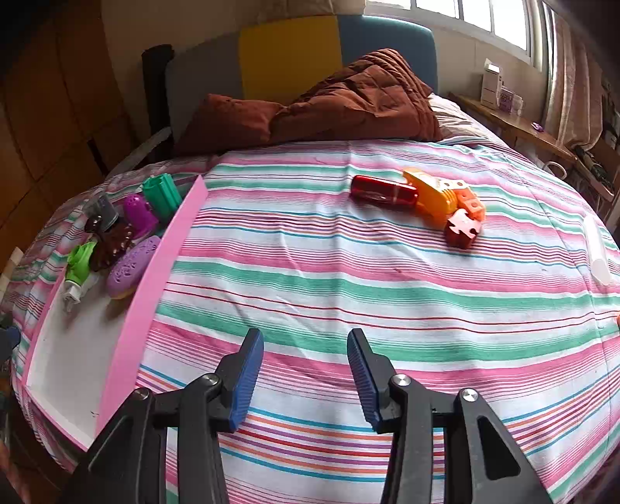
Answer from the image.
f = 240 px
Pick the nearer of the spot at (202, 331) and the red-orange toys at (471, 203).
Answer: The spot at (202, 331)
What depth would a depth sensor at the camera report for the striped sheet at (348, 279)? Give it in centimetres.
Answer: 17.9 cm
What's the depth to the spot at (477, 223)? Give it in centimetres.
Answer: 19.4 cm
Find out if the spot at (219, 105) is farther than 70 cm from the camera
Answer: No
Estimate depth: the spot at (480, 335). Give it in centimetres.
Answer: 13.6 cm
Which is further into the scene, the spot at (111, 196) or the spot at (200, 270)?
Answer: The spot at (111, 196)
